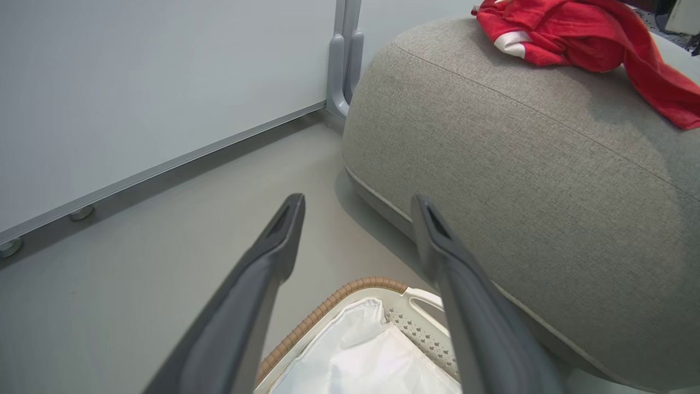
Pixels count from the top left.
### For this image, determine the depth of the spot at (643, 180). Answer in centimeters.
22.8 centimeters.

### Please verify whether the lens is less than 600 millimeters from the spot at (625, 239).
Yep.

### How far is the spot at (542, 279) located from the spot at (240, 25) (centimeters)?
56.5 centimeters.

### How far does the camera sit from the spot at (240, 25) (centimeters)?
42.7 centimeters.

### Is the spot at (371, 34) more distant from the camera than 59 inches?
Nope.

